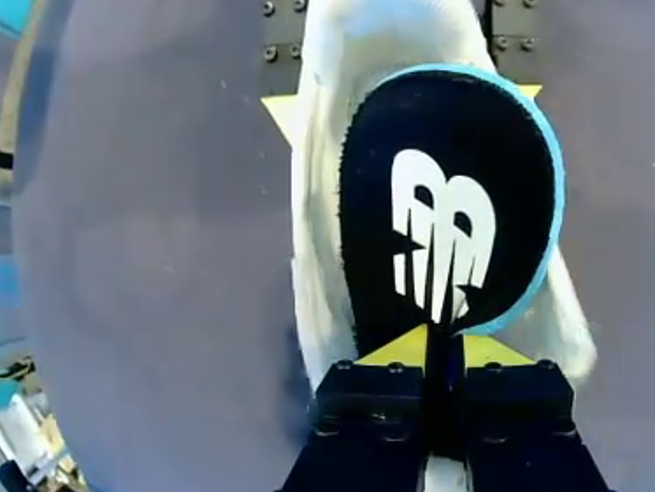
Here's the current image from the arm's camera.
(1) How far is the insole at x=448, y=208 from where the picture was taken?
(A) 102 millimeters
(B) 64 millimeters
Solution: A
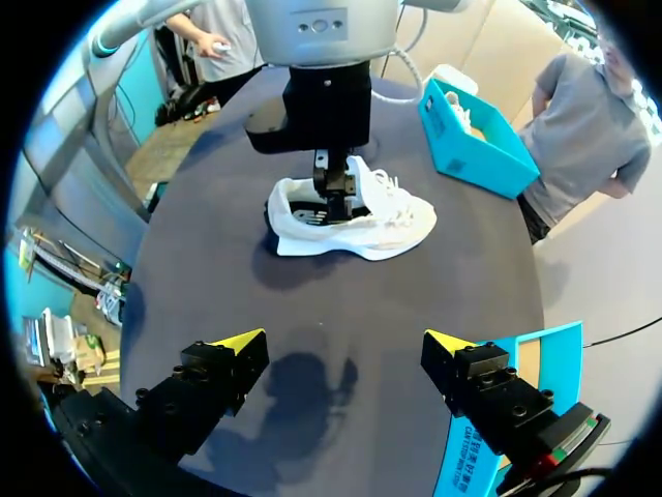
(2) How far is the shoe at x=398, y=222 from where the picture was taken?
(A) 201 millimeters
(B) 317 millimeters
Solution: B
